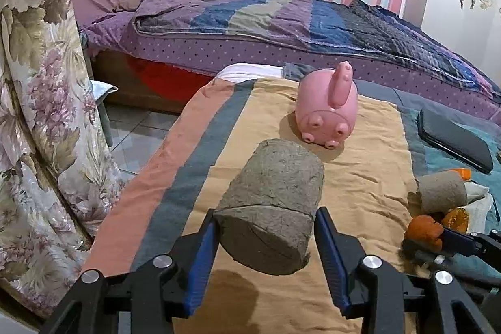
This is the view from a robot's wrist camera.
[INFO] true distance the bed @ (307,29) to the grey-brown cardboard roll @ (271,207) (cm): 90.3
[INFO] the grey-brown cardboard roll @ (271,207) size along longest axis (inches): 2.7
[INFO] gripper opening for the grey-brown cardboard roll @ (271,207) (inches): 1.6
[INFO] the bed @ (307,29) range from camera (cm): 84.7
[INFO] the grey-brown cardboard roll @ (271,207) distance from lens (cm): 10.0
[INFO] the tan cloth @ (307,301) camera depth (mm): 147
